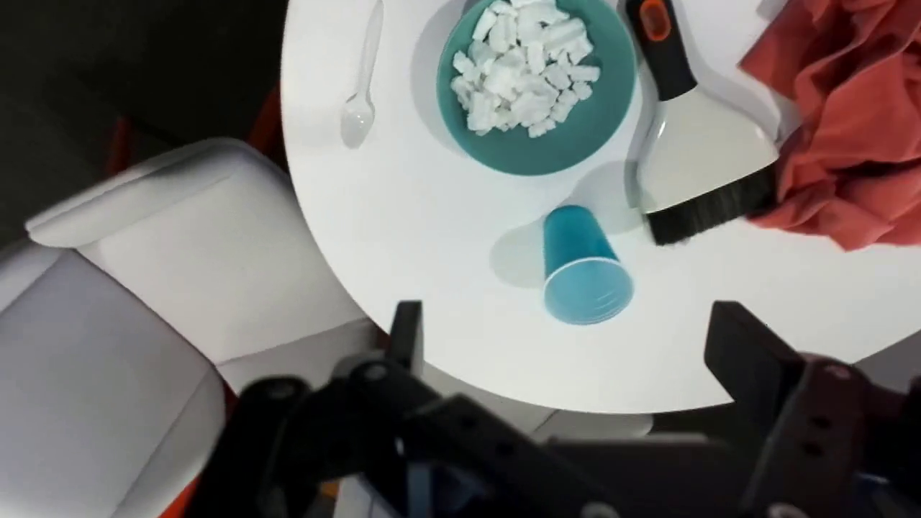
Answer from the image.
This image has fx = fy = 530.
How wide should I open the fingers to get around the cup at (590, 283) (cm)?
Approx. 8.0 centimeters.
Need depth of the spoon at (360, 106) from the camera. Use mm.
Approx. 534 millimeters.
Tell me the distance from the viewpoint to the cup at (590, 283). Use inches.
Approx. 21.7 inches.
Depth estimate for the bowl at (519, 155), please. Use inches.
Approx. 20.6 inches.
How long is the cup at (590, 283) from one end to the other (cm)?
Approx. 13.2 centimeters.
